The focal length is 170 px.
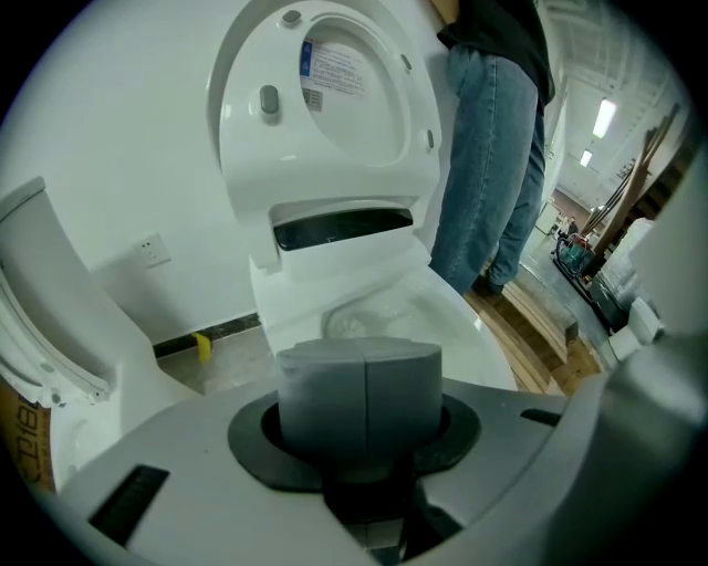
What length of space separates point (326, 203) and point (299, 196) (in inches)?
2.10

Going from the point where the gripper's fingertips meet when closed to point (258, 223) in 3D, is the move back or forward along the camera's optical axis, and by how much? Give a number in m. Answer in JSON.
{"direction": "forward", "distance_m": 0.072}

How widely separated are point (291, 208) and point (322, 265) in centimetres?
9.7

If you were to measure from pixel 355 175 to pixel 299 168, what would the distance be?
3.32 inches

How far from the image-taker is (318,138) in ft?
0.518

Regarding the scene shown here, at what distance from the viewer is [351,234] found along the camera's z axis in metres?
0.266

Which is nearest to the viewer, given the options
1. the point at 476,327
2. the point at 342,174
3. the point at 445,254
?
the point at 342,174

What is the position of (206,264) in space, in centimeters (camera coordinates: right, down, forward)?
(-40.9, -5.7, 37.7)

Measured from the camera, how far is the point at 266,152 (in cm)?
13.4

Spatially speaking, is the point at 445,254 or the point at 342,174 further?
the point at 445,254

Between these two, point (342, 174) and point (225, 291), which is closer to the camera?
point (342, 174)

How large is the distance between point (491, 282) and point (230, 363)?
1223mm

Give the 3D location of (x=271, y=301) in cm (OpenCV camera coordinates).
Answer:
(-12.0, 2.4, 23.3)

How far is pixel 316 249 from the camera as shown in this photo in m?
0.241

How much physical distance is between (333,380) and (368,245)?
10.38 inches

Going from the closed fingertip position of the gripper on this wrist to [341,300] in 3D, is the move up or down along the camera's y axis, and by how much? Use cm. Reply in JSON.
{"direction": "up", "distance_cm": 2.7}

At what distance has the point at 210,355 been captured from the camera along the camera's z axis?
517 mm

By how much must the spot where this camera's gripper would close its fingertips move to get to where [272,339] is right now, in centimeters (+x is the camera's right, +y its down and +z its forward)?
(-12.8, 3.0, 12.1)

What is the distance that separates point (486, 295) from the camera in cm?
79.0

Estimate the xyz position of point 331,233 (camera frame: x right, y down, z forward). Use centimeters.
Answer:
(-3.3, -7.9, 25.0)

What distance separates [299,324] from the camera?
0.251 metres

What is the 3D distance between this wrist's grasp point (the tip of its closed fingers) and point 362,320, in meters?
0.321

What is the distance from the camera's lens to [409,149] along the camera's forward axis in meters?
0.242

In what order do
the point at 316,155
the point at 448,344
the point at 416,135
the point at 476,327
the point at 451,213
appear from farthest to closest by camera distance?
the point at 451,213 > the point at 448,344 > the point at 476,327 > the point at 416,135 > the point at 316,155

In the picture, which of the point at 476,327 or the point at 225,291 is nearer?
the point at 476,327

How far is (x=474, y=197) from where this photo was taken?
351 mm

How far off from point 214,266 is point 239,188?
0.379 meters
